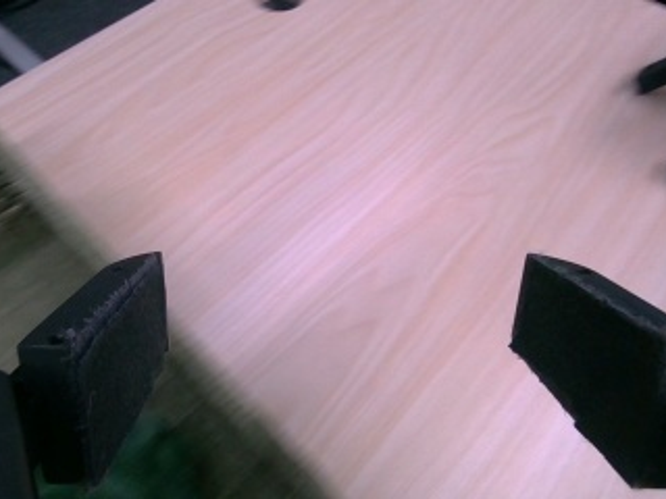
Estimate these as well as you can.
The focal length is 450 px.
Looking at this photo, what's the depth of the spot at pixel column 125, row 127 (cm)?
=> 35.2 cm
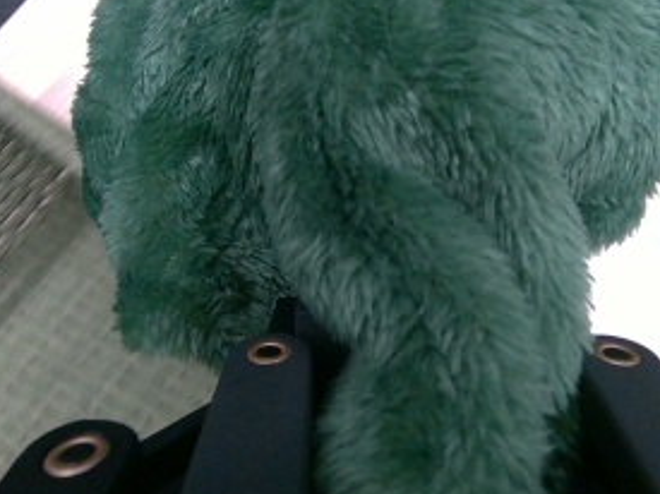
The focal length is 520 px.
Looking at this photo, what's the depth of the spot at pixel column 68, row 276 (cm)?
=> 32.5 cm
